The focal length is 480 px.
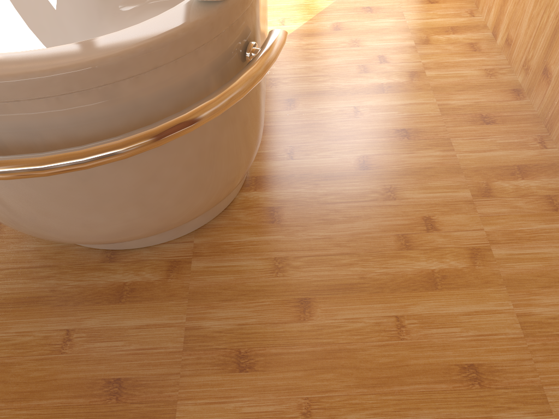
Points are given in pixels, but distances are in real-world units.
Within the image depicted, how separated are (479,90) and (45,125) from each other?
152 cm

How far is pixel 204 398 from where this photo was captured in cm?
111

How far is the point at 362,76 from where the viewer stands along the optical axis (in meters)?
1.87

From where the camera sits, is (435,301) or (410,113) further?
(410,113)

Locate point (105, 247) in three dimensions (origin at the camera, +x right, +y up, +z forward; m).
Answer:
(-0.50, -0.11, 1.38)

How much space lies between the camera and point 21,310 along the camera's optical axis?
1268 millimetres

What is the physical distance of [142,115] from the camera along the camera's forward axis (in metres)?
0.88

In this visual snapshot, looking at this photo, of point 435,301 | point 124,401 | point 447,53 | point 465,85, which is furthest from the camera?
point 447,53

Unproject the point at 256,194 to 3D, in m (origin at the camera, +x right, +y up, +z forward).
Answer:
(-0.07, 0.05, 1.50)

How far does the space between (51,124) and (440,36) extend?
67.0 inches

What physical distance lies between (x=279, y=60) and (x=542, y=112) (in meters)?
0.99

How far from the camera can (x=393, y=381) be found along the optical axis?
112 centimetres

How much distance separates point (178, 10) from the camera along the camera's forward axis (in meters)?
0.86

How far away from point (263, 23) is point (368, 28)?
1.04 metres

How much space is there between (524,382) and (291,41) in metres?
1.53

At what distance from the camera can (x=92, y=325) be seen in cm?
123

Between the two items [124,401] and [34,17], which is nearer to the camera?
[124,401]

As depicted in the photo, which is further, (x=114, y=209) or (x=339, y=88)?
(x=339, y=88)

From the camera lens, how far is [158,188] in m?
1.04

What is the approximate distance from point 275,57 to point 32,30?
102 centimetres

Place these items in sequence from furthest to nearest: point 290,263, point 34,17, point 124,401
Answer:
1. point 34,17
2. point 290,263
3. point 124,401

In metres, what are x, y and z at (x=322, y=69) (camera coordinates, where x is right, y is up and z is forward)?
(0.17, 0.55, 1.91)

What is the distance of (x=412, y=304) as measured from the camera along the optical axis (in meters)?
1.24
